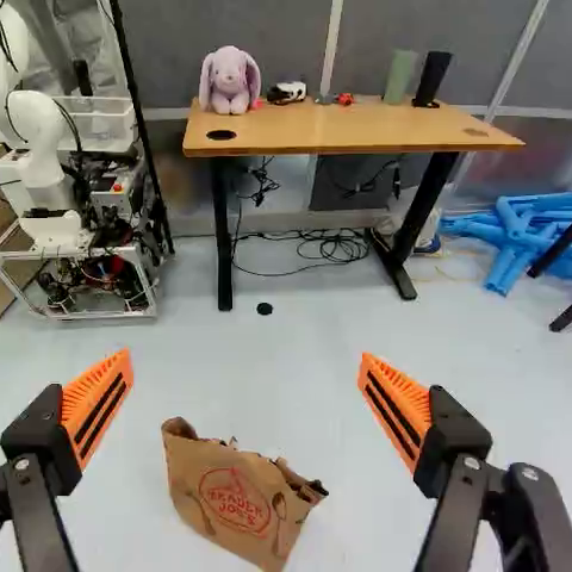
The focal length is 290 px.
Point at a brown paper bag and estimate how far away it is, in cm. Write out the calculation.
Location: (236, 498)
Opposite edges: (163, 451), (299, 530)
Apparent size = √((299 − 163)² + (530 − 451)²) = 157 px
Real size ≈ 34.5 cm
Distance = focal length × real size / apparent size = 290 × 34.5 / 157 = 63.7 cm
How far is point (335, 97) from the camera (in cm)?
118.7
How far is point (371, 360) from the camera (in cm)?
16.9
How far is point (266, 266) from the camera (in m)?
1.506
